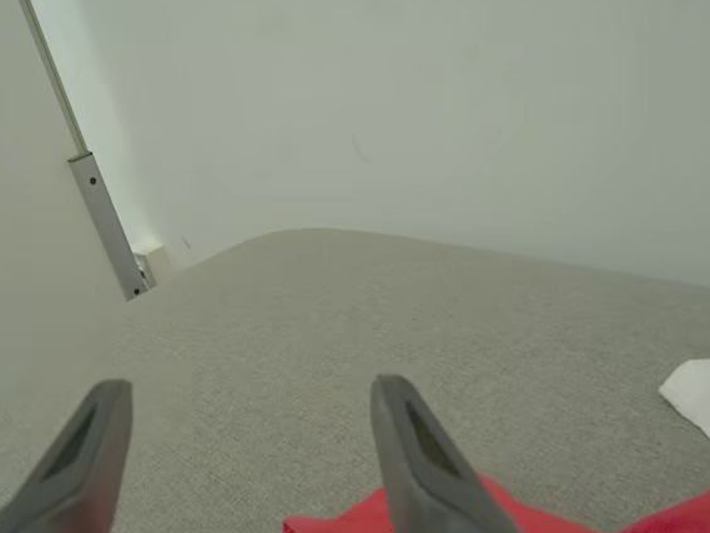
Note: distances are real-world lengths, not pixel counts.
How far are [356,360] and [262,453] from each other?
80 mm

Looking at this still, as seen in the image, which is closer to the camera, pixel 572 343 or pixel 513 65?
pixel 572 343

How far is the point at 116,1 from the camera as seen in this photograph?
0.904 metres

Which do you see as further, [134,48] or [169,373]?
[134,48]

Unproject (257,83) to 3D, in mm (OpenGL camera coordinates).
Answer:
(-120, 219, -779)

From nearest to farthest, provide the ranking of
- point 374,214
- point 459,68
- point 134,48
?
point 459,68, point 374,214, point 134,48

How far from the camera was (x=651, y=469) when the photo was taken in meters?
0.227

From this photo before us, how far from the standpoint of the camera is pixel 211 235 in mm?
986

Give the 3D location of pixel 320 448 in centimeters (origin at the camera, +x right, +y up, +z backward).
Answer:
(-1.6, -8.3, -27.2)

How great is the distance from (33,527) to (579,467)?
0.212 meters

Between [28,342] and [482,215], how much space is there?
76.2 cm

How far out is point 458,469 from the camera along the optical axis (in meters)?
0.088

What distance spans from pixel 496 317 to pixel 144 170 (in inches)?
33.58

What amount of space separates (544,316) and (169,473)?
0.214 m

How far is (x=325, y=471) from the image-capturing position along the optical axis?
0.258 metres

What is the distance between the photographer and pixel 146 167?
41.05 inches

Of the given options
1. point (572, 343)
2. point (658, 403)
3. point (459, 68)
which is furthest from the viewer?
point (459, 68)

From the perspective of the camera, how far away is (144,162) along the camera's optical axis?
1041 mm

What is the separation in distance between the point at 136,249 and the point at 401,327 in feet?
2.785

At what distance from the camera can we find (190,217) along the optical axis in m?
1.008

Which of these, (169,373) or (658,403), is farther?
(169,373)

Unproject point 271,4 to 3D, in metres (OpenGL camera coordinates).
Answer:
(-0.094, 0.282, -0.716)

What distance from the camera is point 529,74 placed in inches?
21.96
